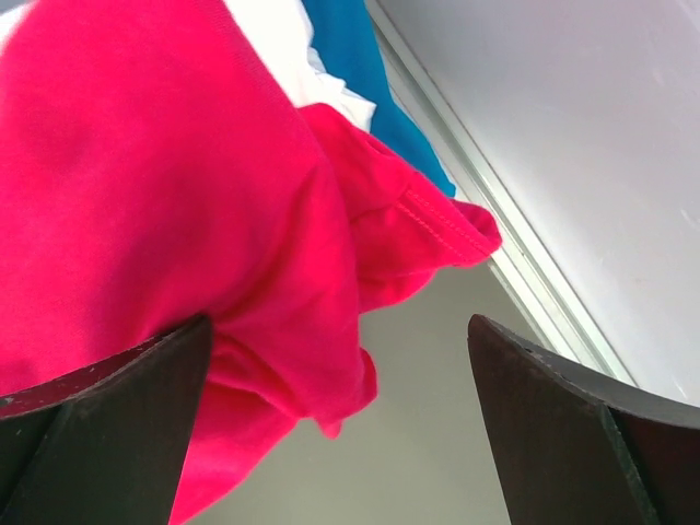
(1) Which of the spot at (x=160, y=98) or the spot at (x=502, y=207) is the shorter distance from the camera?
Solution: It looks like the spot at (x=160, y=98) is nearer.
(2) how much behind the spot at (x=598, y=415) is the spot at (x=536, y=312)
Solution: It's 22.5 cm deeper.
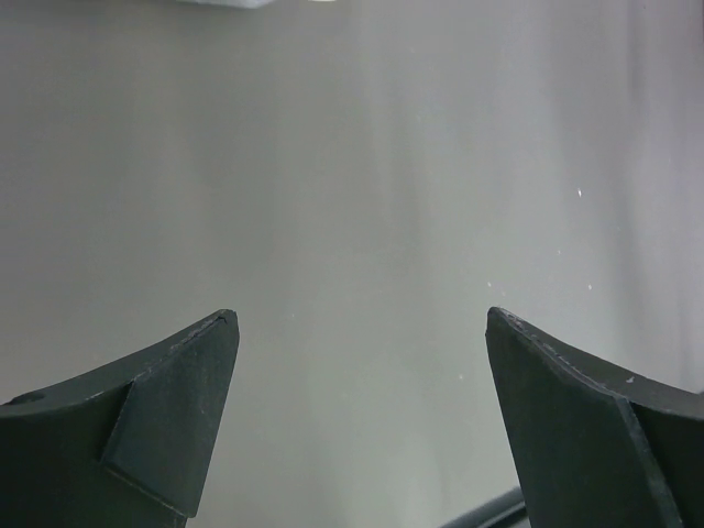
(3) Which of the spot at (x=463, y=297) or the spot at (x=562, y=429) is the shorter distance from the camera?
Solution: It looks like the spot at (x=562, y=429) is nearer.
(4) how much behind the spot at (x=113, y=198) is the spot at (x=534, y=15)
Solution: It's 14.0 cm deeper.
